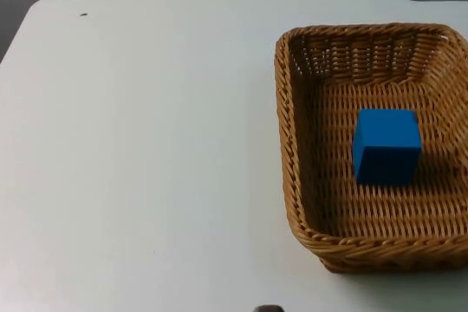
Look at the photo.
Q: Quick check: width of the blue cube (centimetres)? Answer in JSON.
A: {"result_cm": 6.3}
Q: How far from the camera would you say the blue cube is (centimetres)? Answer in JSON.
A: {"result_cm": 46.4}
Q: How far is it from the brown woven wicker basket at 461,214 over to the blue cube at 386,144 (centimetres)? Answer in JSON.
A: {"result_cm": 9.4}
